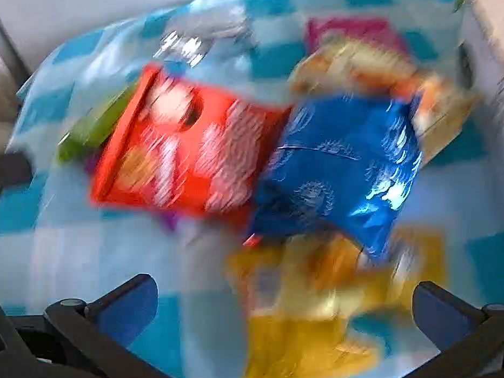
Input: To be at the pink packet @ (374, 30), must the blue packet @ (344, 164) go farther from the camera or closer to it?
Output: farther
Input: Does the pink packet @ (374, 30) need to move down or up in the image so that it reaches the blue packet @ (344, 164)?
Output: down
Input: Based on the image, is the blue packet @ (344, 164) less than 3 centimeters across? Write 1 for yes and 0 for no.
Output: 0
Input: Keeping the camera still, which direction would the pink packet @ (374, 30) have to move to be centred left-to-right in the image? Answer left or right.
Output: left
